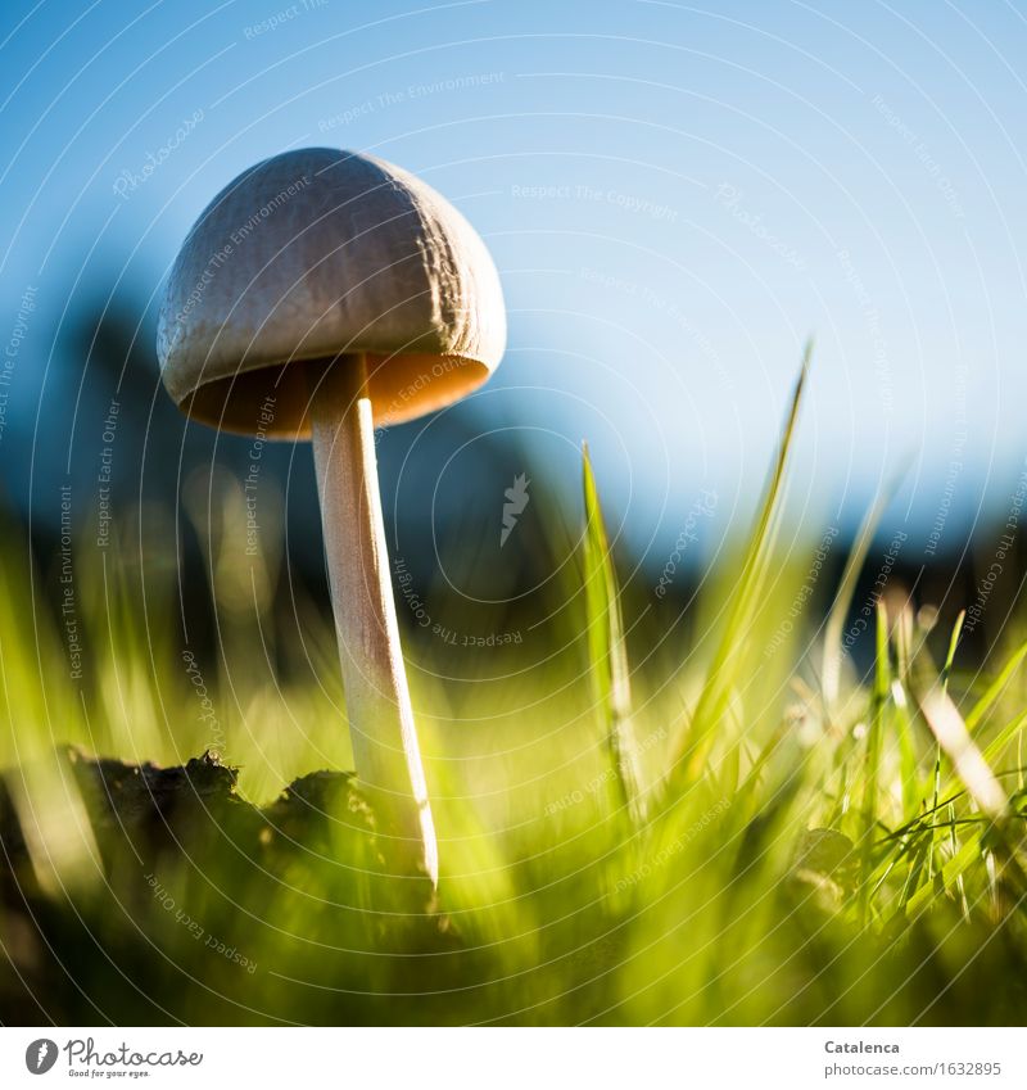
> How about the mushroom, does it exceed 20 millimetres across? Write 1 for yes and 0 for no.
1
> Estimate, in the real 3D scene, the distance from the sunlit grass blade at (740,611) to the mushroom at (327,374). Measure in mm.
approximately 59 millimetres
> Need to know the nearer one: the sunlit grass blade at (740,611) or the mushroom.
the sunlit grass blade
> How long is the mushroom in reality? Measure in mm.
approximately 86 millimetres
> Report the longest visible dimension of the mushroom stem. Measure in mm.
approximately 63 millimetres
